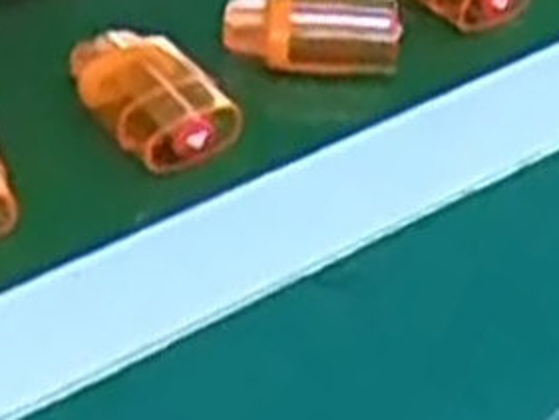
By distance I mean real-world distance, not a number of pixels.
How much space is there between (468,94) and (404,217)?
2.57 inches

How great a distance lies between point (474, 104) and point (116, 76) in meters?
0.12

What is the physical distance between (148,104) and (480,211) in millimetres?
112

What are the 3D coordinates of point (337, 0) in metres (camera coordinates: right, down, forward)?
(0.020, -0.072, 0.545)

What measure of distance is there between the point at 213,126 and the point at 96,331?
0.08 metres

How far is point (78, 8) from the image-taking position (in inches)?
36.25

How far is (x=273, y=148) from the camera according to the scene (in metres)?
0.56

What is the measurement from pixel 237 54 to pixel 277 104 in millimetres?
22

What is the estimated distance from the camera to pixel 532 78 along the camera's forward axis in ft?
1.80

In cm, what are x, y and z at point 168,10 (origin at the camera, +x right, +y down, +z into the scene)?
(-6.3, -11.3, 91.7)

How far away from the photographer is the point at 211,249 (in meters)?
0.49

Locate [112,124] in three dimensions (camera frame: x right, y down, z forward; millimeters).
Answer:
(-53, -27, 515)

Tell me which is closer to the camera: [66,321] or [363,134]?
[66,321]

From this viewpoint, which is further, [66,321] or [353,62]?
[353,62]

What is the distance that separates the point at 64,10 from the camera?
3.018 ft

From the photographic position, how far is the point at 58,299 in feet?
1.51

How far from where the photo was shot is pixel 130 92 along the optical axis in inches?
20.27

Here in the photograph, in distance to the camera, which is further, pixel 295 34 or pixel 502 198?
pixel 295 34

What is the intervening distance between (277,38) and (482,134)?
0.250ft

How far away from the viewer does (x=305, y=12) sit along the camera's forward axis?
0.54 meters

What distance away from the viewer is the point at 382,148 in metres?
0.52
